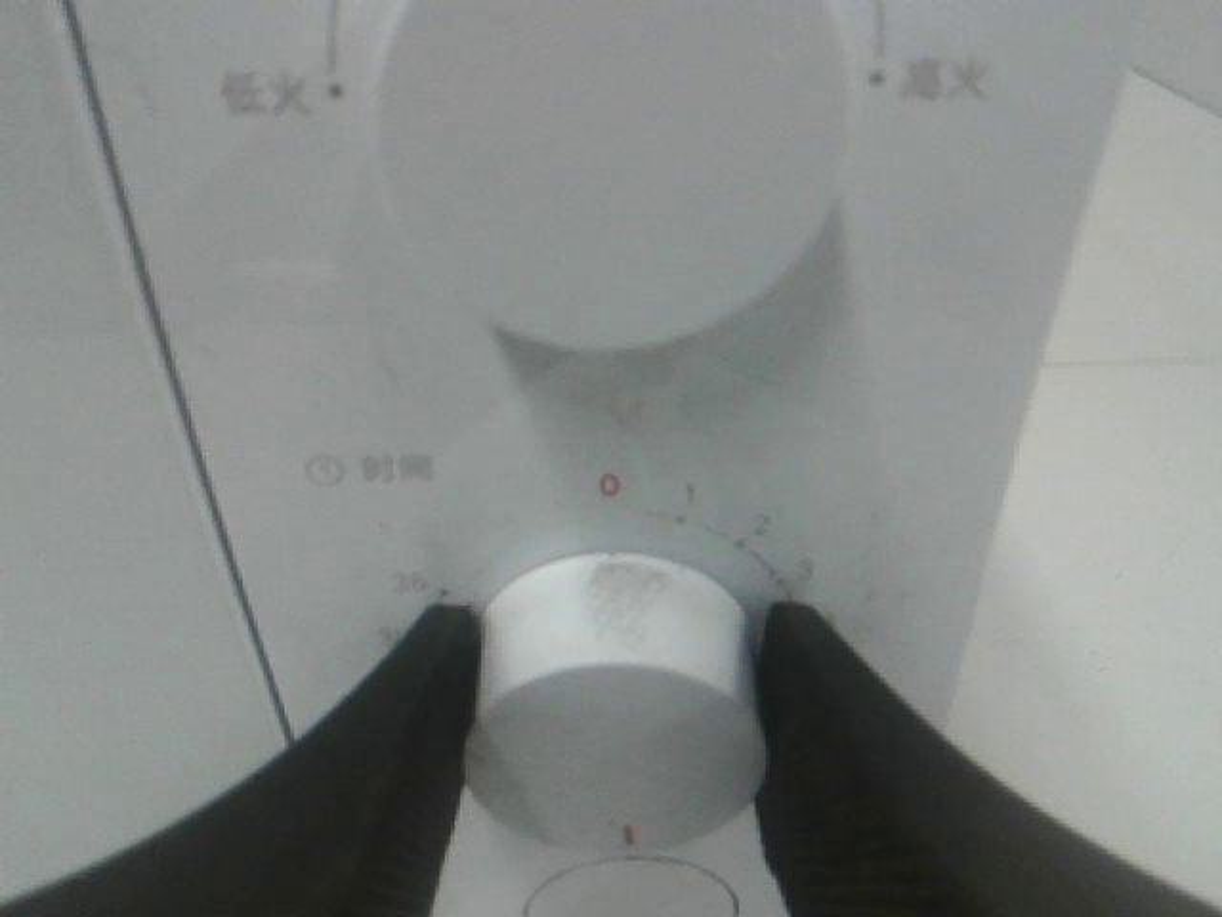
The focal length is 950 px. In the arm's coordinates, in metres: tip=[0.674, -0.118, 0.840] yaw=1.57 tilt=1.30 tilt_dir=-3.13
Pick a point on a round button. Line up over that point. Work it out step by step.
Round button: pixel (608, 170)
Going straight down, the gripper lands at: (613, 672)
Offset right in the image: about 0.001 m
Offset up in the image: about -0.006 m, after correcting for the viewing angle (in raw pixels, the point is above the landing spot)
Image right, in the arm's axes = (cos(yaw), sin(yaw)) = (cos(1.57), sin(1.57)) = (0.001, 1.000)
Image up, in the arm's axes = (-sin(yaw), cos(yaw)) = (-1.000, 0.001)
Move = offset right * image right + offset up * image up = 0.001 * (0.001, 1.000) + (-0.006) * (-1.000, 0.001) = (0.006, 0.001) m
Target = tip + move = (0.674, -0.118) + (0.006, 0.001) = (0.680, -0.117) m
Length of the move = sqrt(0.006^2 + 0.001^2) = 0.006 m
Lined up before moving (within 0.02 m)? 0.006 < 0.02, so yes
